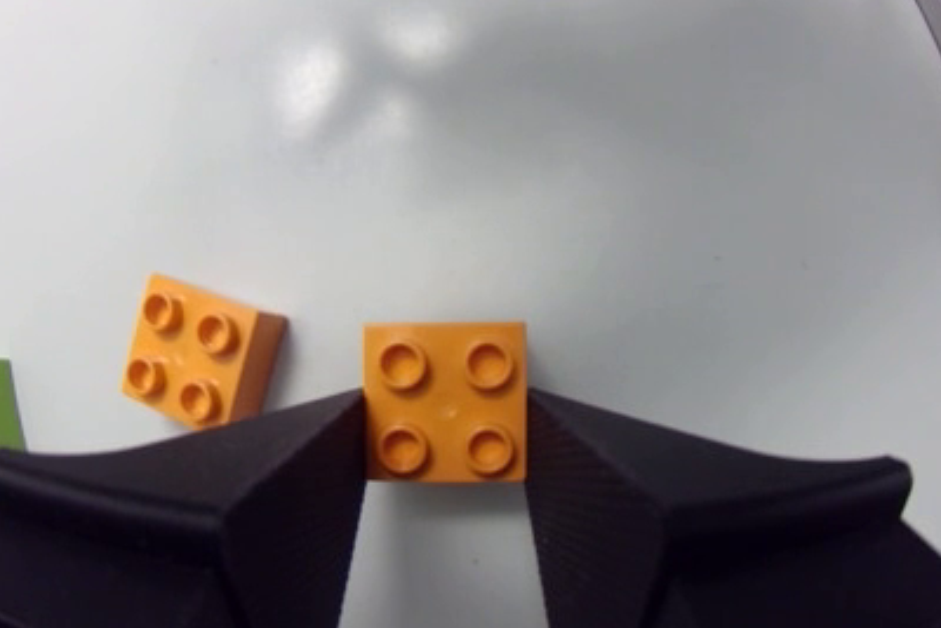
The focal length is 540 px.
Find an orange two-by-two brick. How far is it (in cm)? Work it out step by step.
Position in the image: (445, 375)
Opposite edges: (444, 323), (444, 483)
Size in the image = 483 - 323 = 160 px
Actual size: about 3.2 cm
Distance = focal length * actual size / size in the image = 540 * 3.2 / 160 = 10.8 cm
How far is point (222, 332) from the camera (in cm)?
11.2
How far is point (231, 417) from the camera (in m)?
0.110
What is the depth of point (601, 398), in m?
0.123
